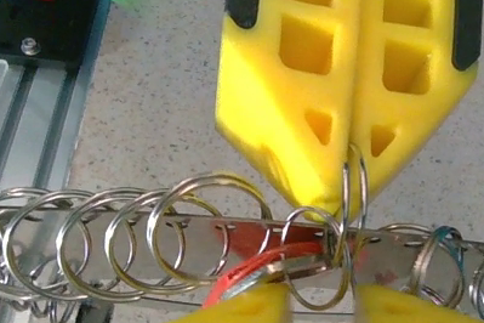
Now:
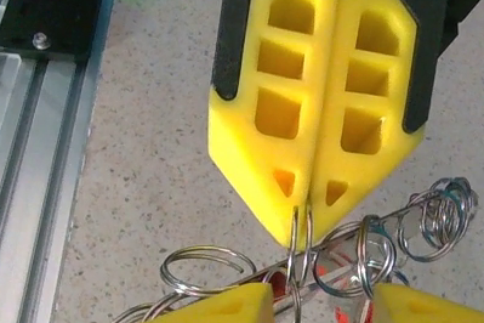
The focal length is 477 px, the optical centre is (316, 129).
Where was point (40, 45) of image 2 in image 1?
[29, 51]
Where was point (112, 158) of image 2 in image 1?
[99, 174]
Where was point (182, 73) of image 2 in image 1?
[179, 84]
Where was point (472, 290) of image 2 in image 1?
out of view
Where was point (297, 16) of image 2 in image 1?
moved
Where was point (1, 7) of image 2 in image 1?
out of view
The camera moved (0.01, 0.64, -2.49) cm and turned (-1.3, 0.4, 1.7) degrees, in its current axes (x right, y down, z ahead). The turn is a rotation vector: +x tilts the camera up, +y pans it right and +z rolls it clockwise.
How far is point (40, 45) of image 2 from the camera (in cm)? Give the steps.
Same point in image 1: (29, 51)
Lens distortion: small
Corrected for the turn = (29, 51) rotated by (1.3, -0.4, -1.7) degrees = (21, 48)
Parallax in x = 21 - 40 = -19 px
Pixels from centre = 21 - 316 = -295 px
Depth = (focal length × move right - pixels from centre × move ahead) / parallax = (477 × 0.01 - (-295) × (-2.49)) / (-19) = (4.77 - 734.55) / (-19) = -729.78 / (-19) = 38.4 cm
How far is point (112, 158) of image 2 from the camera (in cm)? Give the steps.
Same point in image 1: (99, 174)
Lens distortion: small
Corrected for the turn = (99, 174) rotated by (1.3, -0.4, -1.7) degrees = (97, 170)
Parallax in x = 97 - 112 = -15 px
Pixels from centre = 97 - 316 = -219 px
Depth = (focal length × move right - pixels from centre × move ahead) / parallax = (477 × 0.01 - (-219) × (-2.49)) / (-15) = (4.77 - 545.31) / (-15) = -540.54 / (-15) = 36.0 cm
